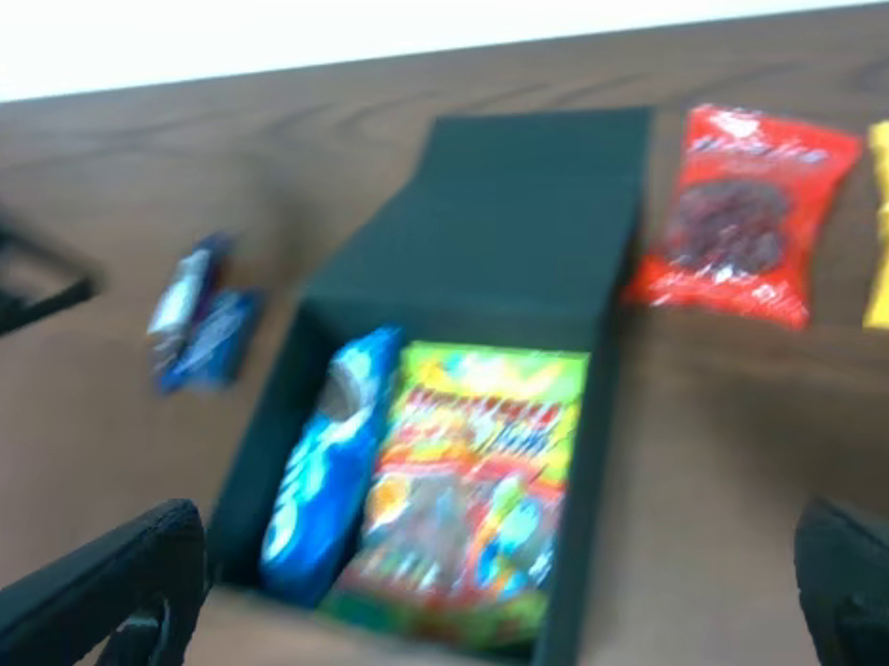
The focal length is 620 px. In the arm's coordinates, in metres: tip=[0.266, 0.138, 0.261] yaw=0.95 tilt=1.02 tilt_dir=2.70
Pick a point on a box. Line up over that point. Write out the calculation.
Box: at (486, 259)
Where the gripper would land: (644, 664)
Gap right in the image ≈ -0.064 m
Gap up in the image ≈ 0.220 m
Image right, in the arm's axes = (cos(yaw), sin(yaw)) = (cos(0.95), sin(0.95)) = (0.582, 0.813)
Image up, in the arm's axes = (-sin(yaw), cos(yaw)) = (-0.813, 0.582)
Move = gap right × image right + gap up × image up = -0.064 × (0.582, 0.813) + 0.220 × (-0.813, 0.582) = (-0.216, 0.076) m
New position = tip + move = (0.266, 0.138) + (-0.216, 0.076) = (0.050, 0.214) m
Distance to move = √((-0.216)² + 0.076²) = 0.229 m
Lined up before moving (within 0.02 m)? 0.229 ≥ 0.02, so no
